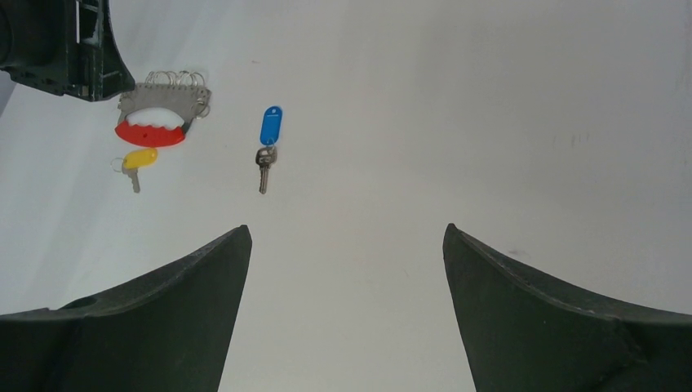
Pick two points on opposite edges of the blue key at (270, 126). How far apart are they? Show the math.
True span ≈ 4.8 cm
Endpoints: (267, 146), (275, 106)
Span in pixels = √((275 − 267)² + (146 − 106)²) = 41 px
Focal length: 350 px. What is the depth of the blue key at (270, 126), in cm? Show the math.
Distance from the camera = focal length × true span ÷ span in pixels = 350 × 4.8 ÷ 41 = 41.0 cm
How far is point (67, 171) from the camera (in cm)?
47.4
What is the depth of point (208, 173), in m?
0.405
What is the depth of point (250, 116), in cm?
41.2
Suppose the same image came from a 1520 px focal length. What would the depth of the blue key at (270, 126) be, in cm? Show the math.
Distance from the camera = focal length × true span ÷ span in pixels = 1520 × 4.8 ÷ 41 = 178.0 cm
